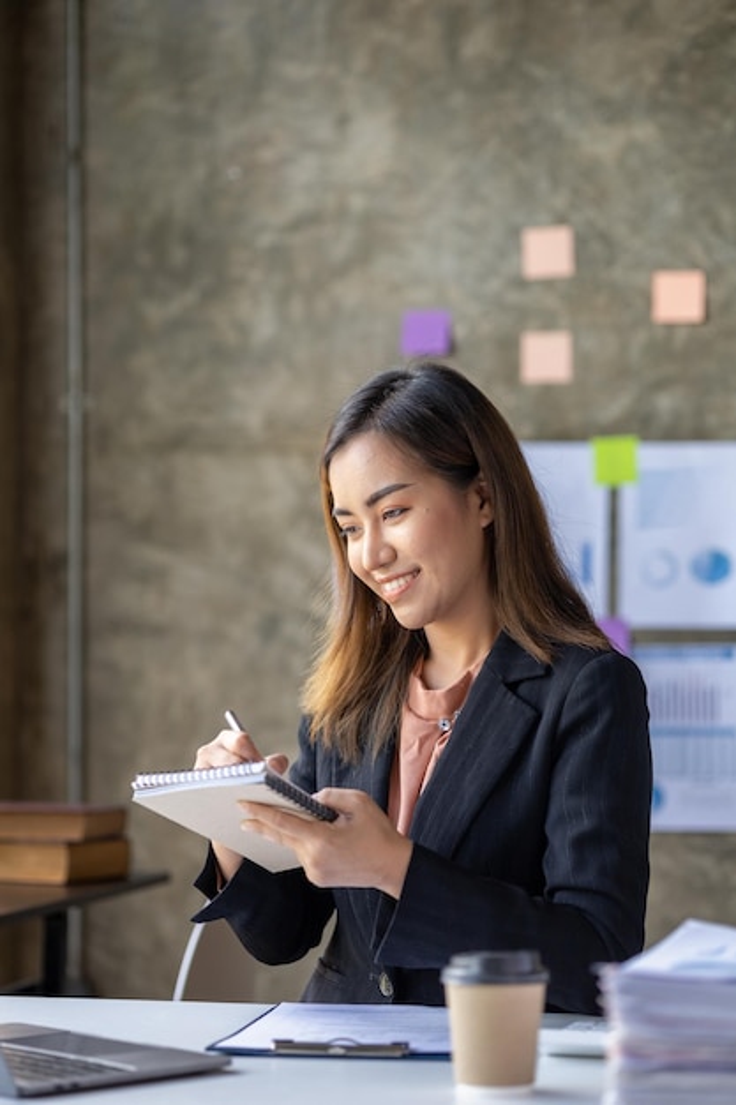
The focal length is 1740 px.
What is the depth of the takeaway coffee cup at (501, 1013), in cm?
141.8
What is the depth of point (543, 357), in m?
3.990
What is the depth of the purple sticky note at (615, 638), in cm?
394.1
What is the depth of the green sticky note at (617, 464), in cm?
396.1
